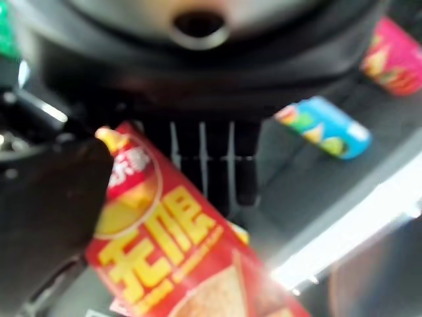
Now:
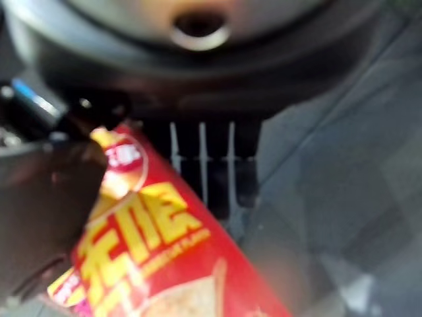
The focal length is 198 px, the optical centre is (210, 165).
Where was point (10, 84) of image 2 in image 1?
on the gripper
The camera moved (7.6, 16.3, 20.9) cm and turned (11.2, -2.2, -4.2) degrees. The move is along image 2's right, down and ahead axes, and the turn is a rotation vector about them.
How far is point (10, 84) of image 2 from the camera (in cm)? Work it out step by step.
In image 1: it moves with the camera, so can't triangulate
Depth by eye ~ 5.6 cm
